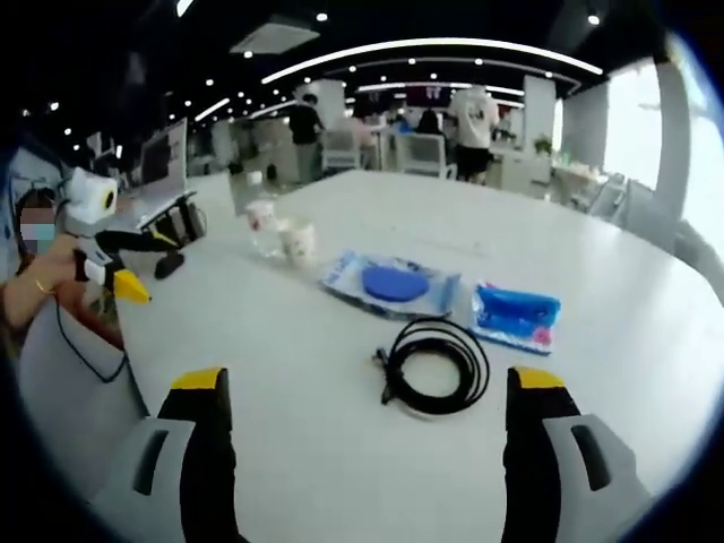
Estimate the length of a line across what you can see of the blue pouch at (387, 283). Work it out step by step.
Real size: about 10.7 cm
Edge pixels: (361, 278), (427, 291)
Size in the image = sqrt((427 - 361)^2 + (291 - 278)^2) = 67 px
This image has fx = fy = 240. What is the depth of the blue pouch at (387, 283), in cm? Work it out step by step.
Distance from the camera = focal length * real size / size in the image = 240 * 10.7 / 67 = 38.3 cm
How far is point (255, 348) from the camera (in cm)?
28.2
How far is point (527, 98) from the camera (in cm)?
312.9
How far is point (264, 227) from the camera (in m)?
0.441
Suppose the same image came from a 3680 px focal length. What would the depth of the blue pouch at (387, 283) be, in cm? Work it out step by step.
Distance from the camera = focal length * real size / size in the image = 3680 * 10.7 / 67 = 587.7 cm
